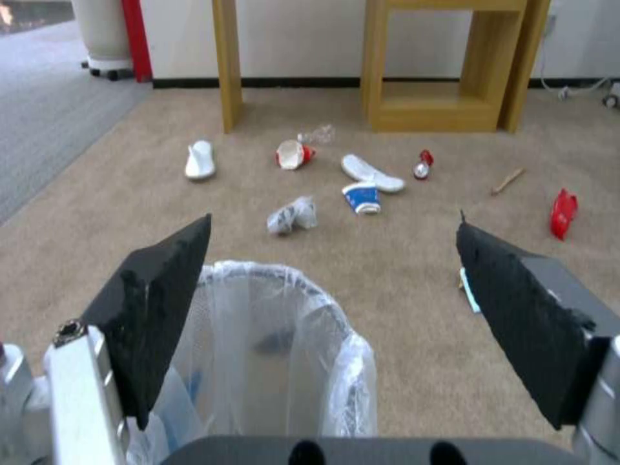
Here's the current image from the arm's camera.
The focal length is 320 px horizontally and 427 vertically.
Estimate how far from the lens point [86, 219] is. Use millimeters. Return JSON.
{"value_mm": 955}

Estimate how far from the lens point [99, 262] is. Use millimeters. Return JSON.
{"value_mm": 817}

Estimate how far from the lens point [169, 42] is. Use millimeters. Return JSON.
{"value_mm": 1848}

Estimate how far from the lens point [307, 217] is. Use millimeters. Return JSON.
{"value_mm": 909}

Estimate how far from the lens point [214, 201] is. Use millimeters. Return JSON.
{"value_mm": 1031}

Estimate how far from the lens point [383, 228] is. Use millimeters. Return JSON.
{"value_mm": 931}

